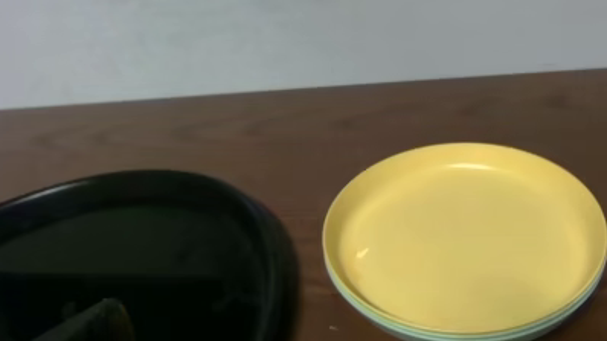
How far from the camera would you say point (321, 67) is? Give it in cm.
About 62.3 cm.
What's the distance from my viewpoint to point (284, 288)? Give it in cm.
About 33.9 cm.
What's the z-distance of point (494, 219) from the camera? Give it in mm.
About 352 mm.
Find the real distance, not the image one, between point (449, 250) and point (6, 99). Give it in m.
About 0.690 m.
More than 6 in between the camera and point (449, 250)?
Yes.
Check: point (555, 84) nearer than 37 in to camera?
Yes.
